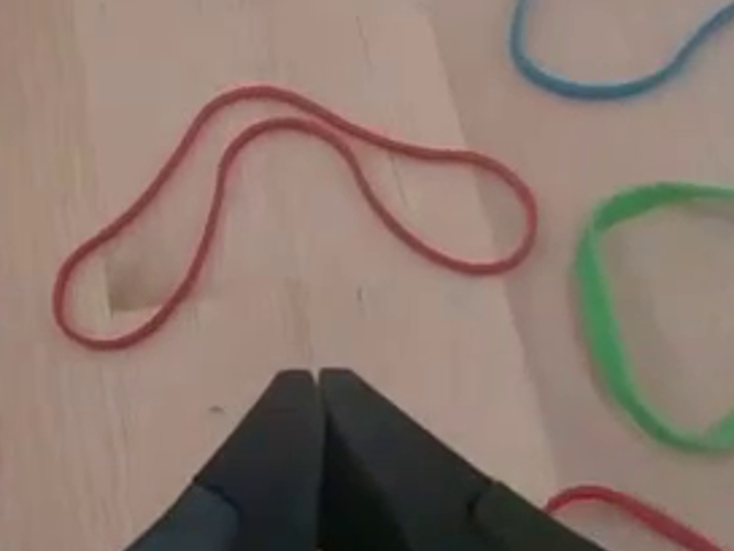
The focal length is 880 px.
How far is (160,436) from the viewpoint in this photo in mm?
202

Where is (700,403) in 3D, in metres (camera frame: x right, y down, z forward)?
(0.070, 0.028, 0.204)

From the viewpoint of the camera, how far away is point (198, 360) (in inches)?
8.17

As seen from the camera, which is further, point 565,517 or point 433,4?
point 433,4

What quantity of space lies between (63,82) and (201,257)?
0.067 m

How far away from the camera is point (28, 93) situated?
0.232m

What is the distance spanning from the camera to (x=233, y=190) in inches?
8.74

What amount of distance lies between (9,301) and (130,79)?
0.069m

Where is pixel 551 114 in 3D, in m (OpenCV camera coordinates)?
(0.044, -0.040, 0.227)

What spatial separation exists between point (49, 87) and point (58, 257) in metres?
0.051

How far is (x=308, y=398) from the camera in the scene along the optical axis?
0.326 ft

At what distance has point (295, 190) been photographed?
22.2 cm

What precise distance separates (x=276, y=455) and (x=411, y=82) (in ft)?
0.538

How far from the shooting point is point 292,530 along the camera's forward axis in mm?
68

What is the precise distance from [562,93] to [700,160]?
35 mm

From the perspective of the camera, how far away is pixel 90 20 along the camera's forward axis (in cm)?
24.0

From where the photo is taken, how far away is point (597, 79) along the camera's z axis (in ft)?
0.756

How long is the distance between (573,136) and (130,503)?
13.8 cm

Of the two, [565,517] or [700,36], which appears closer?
[565,517]

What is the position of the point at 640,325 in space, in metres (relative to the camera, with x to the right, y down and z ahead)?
(0.060, 0.011, 0.210)

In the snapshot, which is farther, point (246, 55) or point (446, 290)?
point (246, 55)
